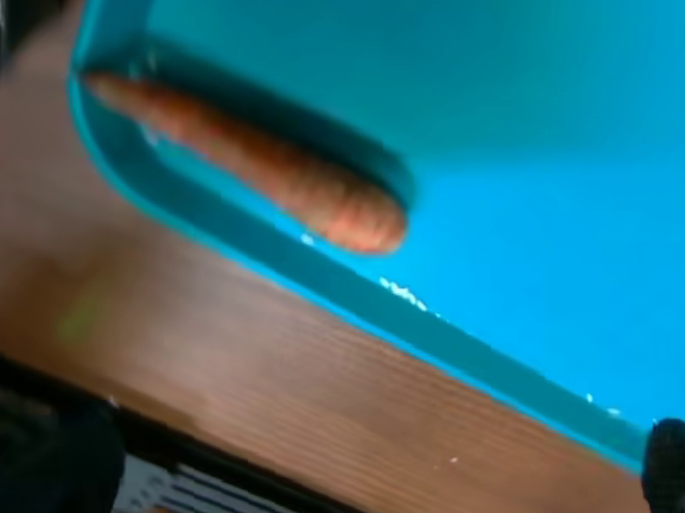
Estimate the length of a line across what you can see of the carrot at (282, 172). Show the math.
Actual size: about 11.9 cm
Opposite edges: (106, 72), (401, 241)
Size in the image = sqrt((401 - 106)^2 + (241 - 72)^2) = 340 px
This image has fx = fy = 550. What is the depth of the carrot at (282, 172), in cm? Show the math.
Depth = focal length * actual size / size in the image = 550 * 11.9 / 340 = 19.2 cm
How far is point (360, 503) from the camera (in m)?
0.377
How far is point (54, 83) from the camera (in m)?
0.206
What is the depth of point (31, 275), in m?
0.271
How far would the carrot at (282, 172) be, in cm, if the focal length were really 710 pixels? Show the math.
Depth = focal length * actual size / size in the image = 710 * 11.9 / 340 = 24.9 cm
